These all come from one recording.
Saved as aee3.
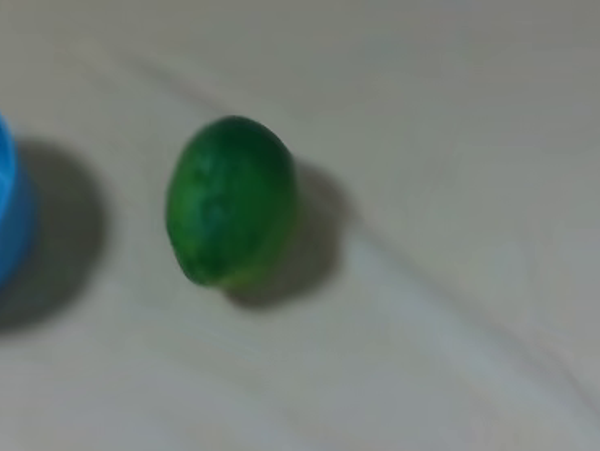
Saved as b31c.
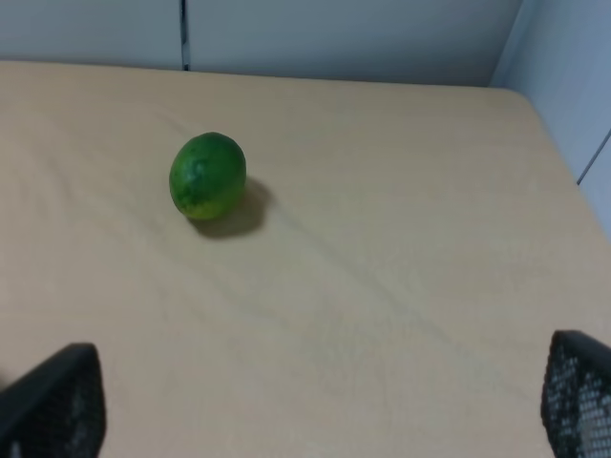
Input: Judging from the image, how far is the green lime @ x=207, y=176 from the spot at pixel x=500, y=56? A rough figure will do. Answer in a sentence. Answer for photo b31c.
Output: Measured in 3D, the distance from the green lime @ x=207, y=176 to the spot at pixel x=500, y=56 is 0.42 metres.
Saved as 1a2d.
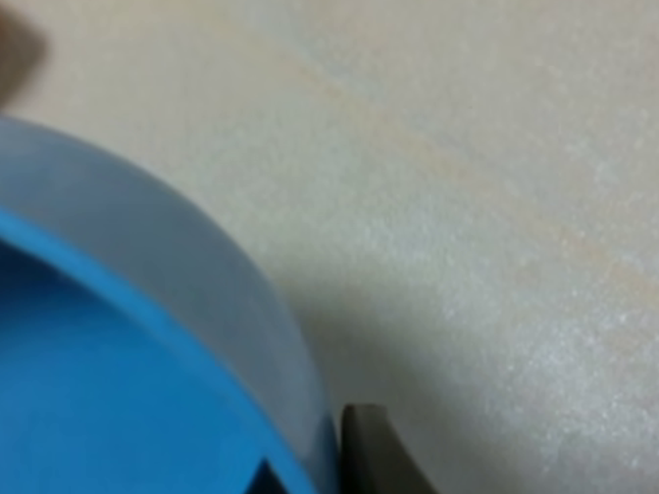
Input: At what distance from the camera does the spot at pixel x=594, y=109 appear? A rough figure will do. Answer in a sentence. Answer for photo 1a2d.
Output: The spot at pixel x=594, y=109 sits 0.20 metres from the camera.
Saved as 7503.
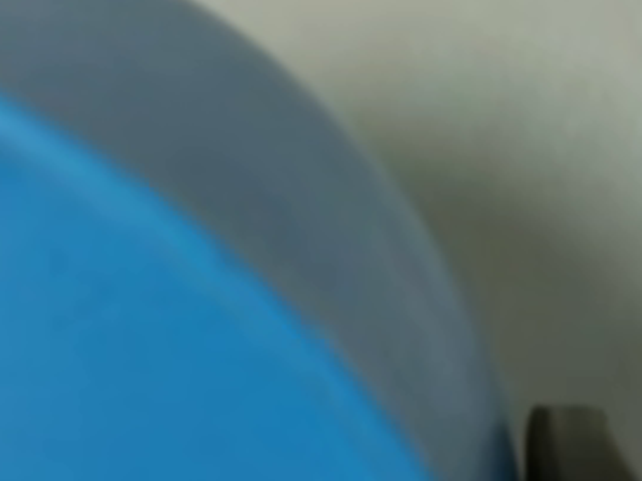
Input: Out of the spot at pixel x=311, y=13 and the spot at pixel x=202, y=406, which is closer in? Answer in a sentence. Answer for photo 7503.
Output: Of the two, the spot at pixel x=311, y=13 and the spot at pixel x=202, y=406, the one nearest the camera is the spot at pixel x=202, y=406.
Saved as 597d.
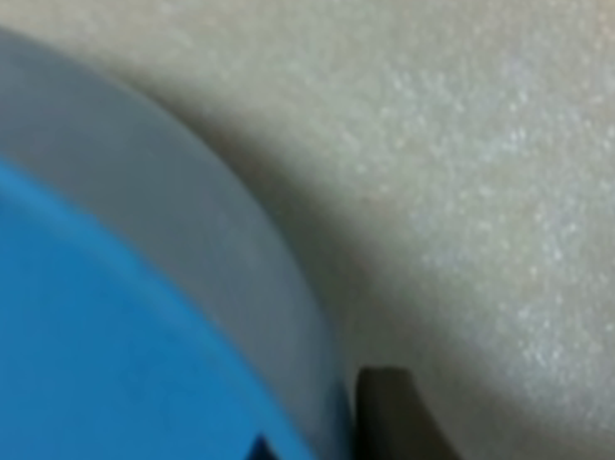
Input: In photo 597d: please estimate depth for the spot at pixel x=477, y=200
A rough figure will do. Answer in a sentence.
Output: The spot at pixel x=477, y=200 sits 0.14 metres from the camera.
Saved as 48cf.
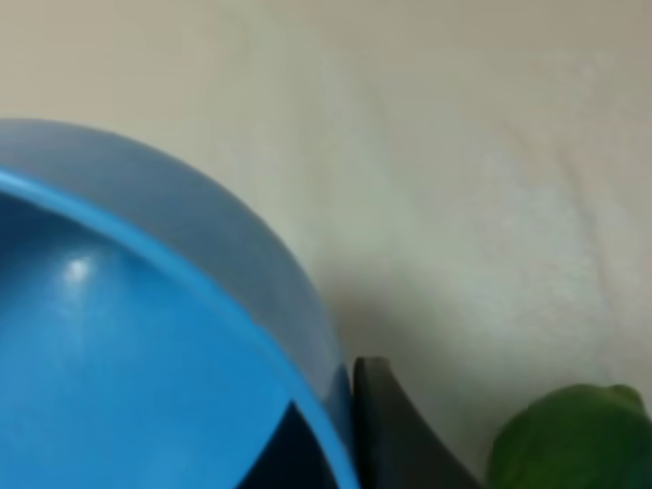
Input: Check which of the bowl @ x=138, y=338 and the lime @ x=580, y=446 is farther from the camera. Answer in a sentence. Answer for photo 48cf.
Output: For the bowl @ x=138, y=338 versus the lime @ x=580, y=446, the deeper object is the lime.
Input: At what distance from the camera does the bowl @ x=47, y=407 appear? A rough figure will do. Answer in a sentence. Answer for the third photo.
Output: The photo places the bowl @ x=47, y=407 at a depth of 0.14 metres.
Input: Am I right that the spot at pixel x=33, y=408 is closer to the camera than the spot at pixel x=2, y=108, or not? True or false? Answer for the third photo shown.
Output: true
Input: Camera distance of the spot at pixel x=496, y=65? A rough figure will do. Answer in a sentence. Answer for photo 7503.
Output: The camera is separated from the spot at pixel x=496, y=65 by 0.23 metres.
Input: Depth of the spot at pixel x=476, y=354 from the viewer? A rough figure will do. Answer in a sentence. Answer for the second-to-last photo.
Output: The distance between the lens and the spot at pixel x=476, y=354 is 0.14 metres.
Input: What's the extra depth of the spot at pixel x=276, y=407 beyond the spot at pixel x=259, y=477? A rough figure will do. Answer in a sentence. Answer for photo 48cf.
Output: Seen from the camera, the spot at pixel x=276, y=407 lies further off than the spot at pixel x=259, y=477 by about 0.06 metres.
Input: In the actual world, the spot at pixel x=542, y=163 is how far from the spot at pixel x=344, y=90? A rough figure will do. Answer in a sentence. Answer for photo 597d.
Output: The straight-line distance between the spot at pixel x=542, y=163 and the spot at pixel x=344, y=90 is 0.03 metres.
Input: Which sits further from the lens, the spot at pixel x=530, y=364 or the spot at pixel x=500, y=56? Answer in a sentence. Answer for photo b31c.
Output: Comparing how far the spot at pixel x=500, y=56 and the spot at pixel x=530, y=364 are from the camera, the farther is the spot at pixel x=500, y=56.
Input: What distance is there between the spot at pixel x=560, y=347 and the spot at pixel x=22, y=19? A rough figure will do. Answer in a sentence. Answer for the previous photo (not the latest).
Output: A straight line from the spot at pixel x=560, y=347 to the spot at pixel x=22, y=19 would be 0.09 metres long.
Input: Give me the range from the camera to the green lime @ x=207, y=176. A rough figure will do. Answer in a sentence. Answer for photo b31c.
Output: Seen from the camera, the green lime @ x=207, y=176 lies at a depth of 0.45 metres.
